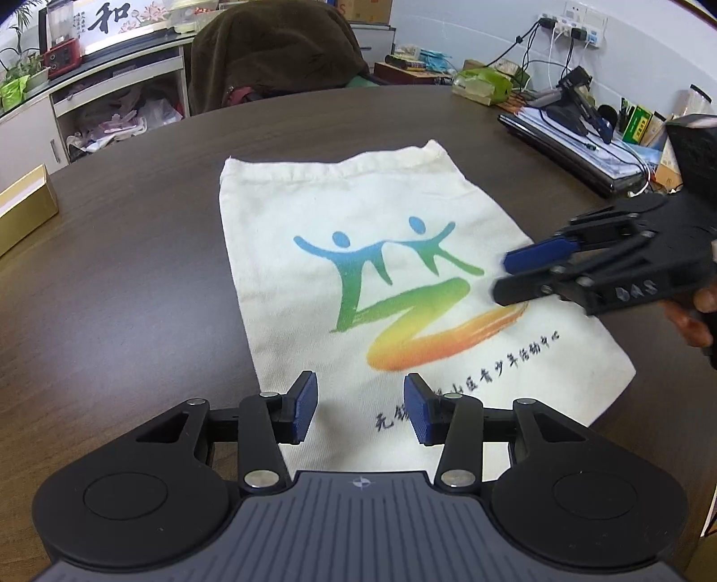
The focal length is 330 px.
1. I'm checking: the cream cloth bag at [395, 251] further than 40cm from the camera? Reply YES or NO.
NO.
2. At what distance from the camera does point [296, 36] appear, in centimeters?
Roughly 86.2cm.
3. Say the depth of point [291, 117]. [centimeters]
Roughly 42.0cm.
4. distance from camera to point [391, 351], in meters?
Roughly 0.195m.
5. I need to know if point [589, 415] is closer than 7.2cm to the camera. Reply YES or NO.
NO.
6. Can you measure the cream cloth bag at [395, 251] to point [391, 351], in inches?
Roughly 3.5in.
